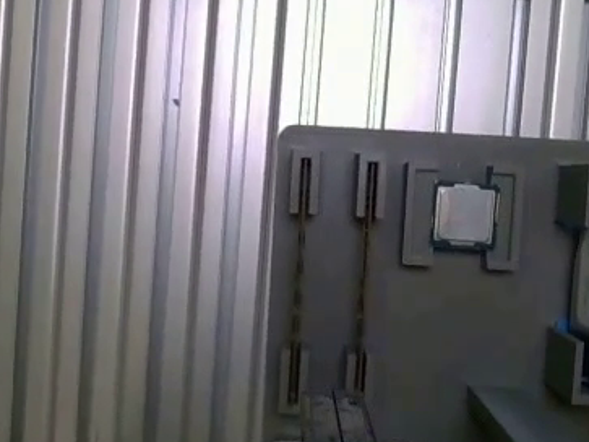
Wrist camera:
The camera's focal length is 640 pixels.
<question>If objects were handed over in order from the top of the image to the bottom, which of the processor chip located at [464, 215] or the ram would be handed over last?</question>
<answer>the ram</answer>
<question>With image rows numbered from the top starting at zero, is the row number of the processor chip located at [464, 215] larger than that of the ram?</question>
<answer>no</answer>
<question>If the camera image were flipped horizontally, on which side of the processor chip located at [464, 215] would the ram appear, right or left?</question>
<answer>right</answer>
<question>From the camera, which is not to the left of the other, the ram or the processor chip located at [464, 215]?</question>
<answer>the processor chip</answer>
